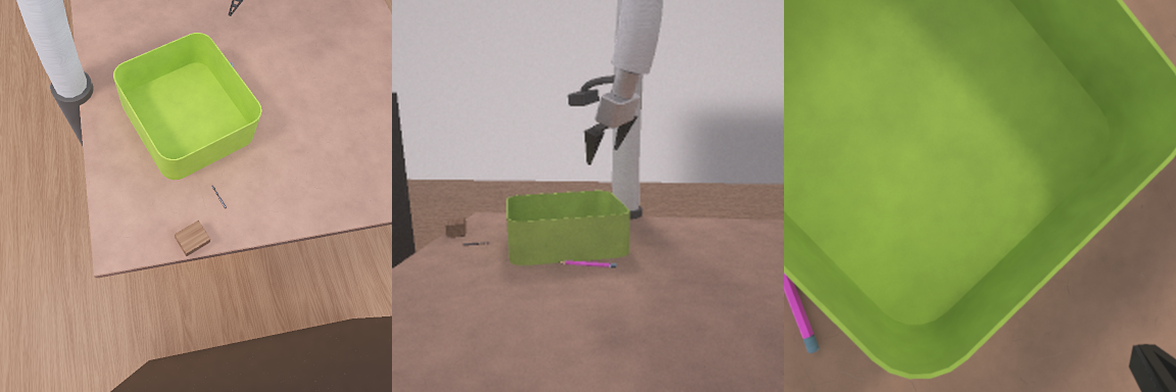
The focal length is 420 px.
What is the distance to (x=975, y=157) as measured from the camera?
0.989 feet

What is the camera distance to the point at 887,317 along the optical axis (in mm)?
283

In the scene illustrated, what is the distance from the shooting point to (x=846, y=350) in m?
0.285

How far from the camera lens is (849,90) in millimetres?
286

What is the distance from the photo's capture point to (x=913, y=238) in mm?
292

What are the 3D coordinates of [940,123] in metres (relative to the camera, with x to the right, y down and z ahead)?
(-0.028, -0.051, 0.297)

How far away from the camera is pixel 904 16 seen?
0.963 feet

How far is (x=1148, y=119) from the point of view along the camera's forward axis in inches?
10.70

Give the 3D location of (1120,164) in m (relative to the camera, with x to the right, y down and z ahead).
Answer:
(0.093, -0.021, 0.285)

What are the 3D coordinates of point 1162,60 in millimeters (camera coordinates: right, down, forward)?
(99, -73, 235)

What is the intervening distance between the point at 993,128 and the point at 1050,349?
170mm

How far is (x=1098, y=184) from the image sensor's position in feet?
0.930

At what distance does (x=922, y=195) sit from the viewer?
0.964 ft
